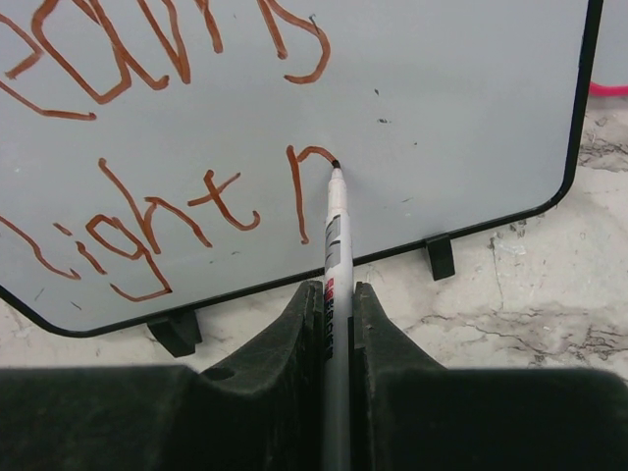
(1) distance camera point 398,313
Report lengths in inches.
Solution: Approx. 10.0 inches.
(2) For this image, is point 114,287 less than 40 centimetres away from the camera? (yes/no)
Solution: Yes.
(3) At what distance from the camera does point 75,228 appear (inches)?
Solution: Approx. 8.1 inches.
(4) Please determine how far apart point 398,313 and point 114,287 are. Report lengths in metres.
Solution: Approx. 0.158 metres.
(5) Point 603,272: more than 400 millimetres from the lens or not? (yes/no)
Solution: No.
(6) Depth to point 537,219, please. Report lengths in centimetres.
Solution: Approx. 24.8 centimetres.
